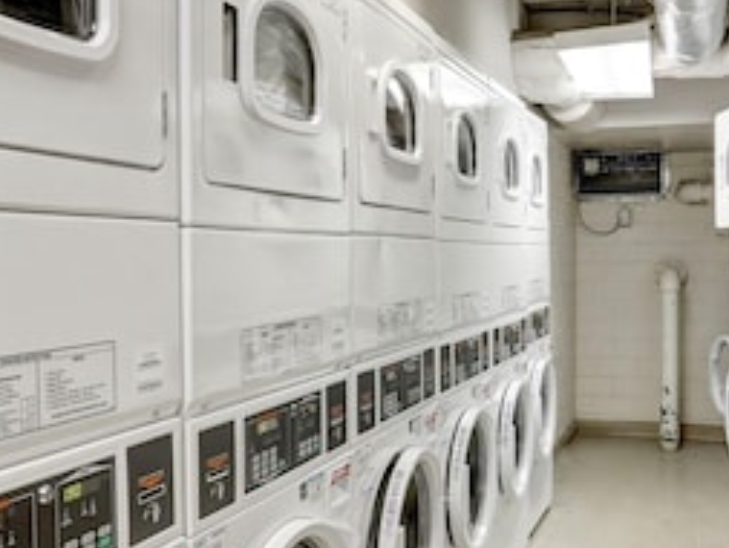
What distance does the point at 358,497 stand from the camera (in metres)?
2.11

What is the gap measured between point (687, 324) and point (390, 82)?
5056 mm

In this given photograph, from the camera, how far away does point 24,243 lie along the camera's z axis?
1.07m

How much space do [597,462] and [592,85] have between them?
2.77 m

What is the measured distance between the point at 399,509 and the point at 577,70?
263cm

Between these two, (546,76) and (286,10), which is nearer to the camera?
(286,10)

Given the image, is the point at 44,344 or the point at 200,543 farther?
the point at 200,543

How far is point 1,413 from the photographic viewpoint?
1.04m

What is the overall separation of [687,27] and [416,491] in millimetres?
2534

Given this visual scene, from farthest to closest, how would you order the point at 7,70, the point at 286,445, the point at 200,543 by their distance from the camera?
the point at 286,445, the point at 200,543, the point at 7,70

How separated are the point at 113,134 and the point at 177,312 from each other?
1.03 ft

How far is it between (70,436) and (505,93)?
9.33ft

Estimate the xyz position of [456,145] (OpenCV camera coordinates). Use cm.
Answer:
(31, -43, 296)

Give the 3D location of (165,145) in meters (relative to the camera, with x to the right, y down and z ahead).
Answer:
(-0.30, -0.20, 1.33)

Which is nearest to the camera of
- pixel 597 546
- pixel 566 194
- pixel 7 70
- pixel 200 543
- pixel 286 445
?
pixel 7 70

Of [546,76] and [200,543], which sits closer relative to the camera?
[200,543]

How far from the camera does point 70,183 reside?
3.73ft

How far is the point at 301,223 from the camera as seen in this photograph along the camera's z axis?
70.2 inches

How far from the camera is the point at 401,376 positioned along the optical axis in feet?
7.89

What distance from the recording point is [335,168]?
6.38ft

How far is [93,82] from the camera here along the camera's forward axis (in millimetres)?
1171

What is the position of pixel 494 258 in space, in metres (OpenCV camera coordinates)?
(0.51, -0.06, 3.47)

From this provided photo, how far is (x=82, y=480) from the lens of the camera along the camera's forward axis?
118 centimetres
